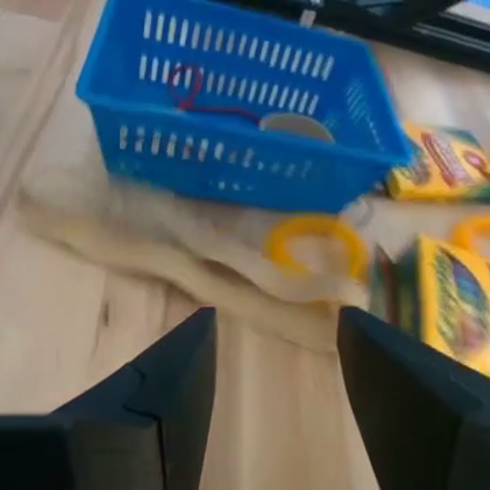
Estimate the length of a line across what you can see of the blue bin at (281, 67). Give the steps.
Physical span ~ 15.2 cm
Edge pixels: (83, 68), (409, 153)
Apparent span = sqrt((409 - 83)**2 + (153 - 68)**2) = 337 px
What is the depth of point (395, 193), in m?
0.272
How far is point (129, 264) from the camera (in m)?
0.199
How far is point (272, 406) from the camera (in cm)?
17.7
